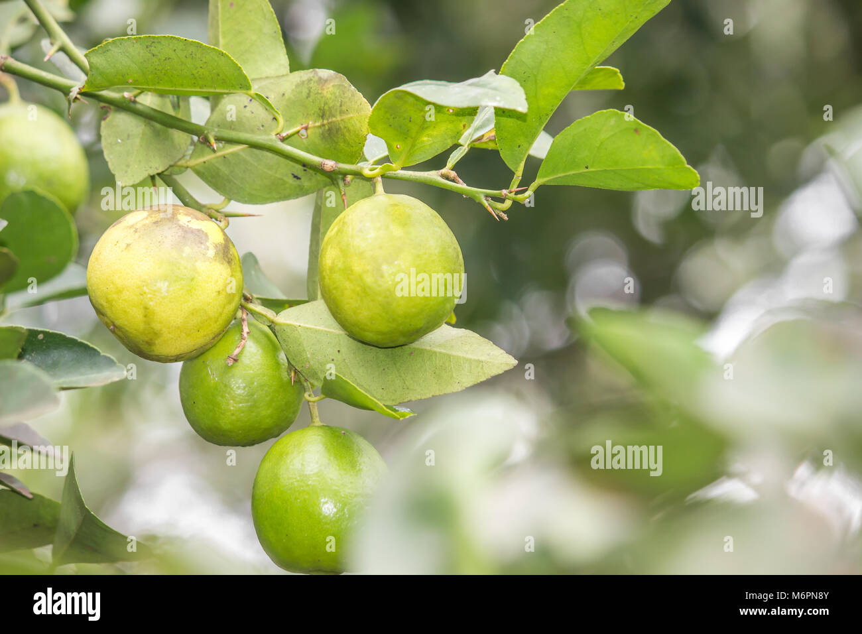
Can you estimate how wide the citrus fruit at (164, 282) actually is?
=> 4.4 centimeters.
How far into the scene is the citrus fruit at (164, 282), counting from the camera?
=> 30.7 centimeters.
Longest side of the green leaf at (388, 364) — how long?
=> 7.1 centimeters.
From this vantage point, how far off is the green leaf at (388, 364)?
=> 32.8 centimeters.
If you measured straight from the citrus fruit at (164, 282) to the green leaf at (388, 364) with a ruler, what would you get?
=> 7.0 centimeters.
